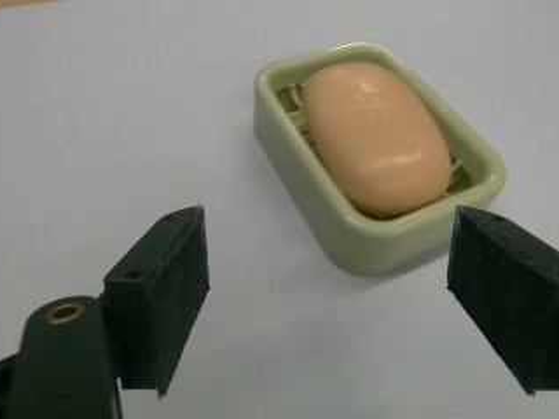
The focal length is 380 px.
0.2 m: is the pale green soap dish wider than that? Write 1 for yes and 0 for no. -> 0
